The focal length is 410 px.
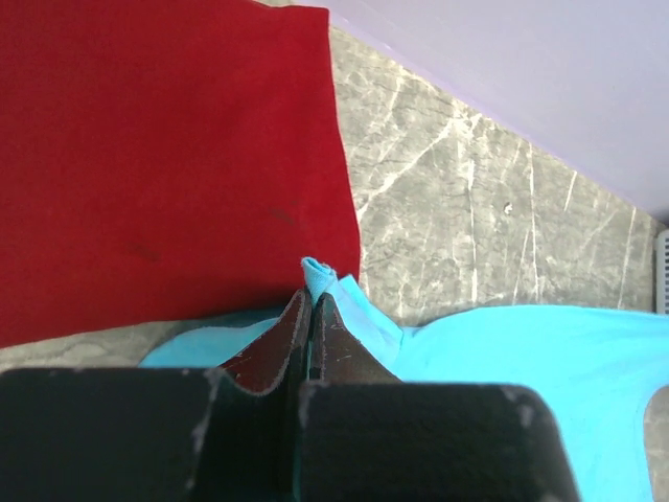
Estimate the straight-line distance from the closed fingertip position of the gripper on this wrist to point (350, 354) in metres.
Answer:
0.06

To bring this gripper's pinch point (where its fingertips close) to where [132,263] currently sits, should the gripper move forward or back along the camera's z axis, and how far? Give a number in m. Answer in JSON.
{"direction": "forward", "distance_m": 0.062}

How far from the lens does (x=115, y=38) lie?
23.5cm

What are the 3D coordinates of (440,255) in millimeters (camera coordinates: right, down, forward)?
(99, 2, 377)

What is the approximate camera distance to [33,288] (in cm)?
19.2

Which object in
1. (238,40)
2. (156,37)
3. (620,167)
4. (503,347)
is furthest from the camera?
(620,167)

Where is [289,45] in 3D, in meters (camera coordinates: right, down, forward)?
(-0.031, -0.148, 0.289)

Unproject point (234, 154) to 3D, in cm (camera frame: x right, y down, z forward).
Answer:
(-6.0, -6.0, 24.8)

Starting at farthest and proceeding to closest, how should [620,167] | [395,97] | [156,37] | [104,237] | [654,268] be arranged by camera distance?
[654,268]
[620,167]
[395,97]
[156,37]
[104,237]

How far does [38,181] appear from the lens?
0.648 feet

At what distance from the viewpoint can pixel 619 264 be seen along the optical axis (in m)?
0.54

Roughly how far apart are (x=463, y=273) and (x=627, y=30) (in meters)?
0.23

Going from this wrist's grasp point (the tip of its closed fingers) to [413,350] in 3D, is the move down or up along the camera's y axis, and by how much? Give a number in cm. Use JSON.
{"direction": "down", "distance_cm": 6.6}

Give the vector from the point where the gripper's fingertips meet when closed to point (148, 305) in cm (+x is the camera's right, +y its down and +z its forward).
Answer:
(-9.3, 1.0, 7.0)

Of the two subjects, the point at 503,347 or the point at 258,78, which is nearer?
the point at 258,78

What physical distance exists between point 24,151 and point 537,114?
446mm

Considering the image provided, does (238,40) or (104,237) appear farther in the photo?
(238,40)

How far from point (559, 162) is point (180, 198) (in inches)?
17.98

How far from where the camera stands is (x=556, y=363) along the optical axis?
451mm

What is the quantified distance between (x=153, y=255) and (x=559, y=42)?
0.35 meters

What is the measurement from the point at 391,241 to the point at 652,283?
0.47m

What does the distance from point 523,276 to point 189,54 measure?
37.5cm

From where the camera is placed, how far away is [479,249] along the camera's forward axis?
1.327 feet

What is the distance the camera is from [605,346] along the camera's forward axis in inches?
19.19

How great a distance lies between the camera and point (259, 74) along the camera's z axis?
27.2cm

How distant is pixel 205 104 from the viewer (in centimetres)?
24.7

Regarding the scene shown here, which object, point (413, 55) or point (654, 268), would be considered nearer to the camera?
point (413, 55)
